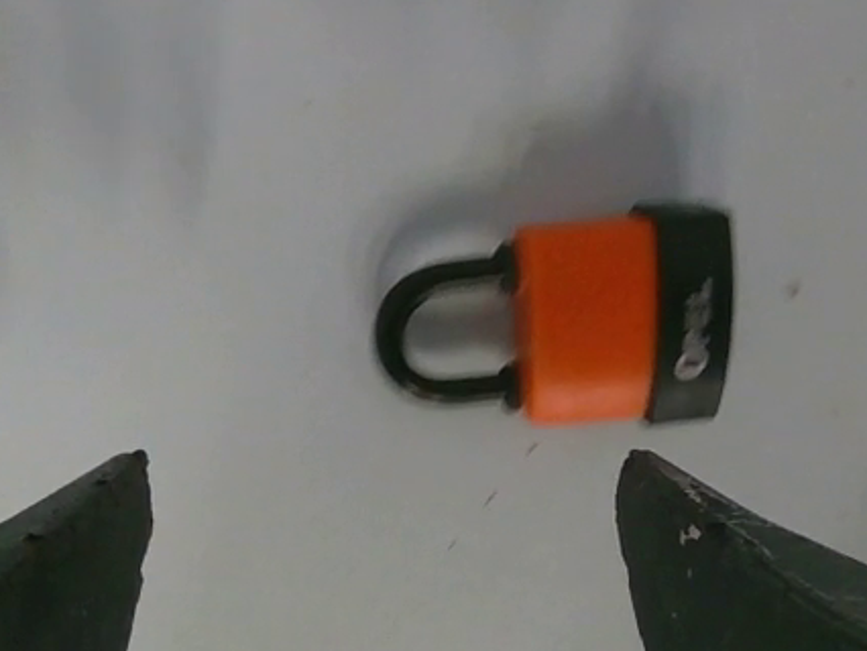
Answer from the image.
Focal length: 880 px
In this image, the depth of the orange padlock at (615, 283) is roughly 17.1 cm.
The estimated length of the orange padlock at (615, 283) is 7.0 cm.
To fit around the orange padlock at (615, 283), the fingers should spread 4.1 cm.
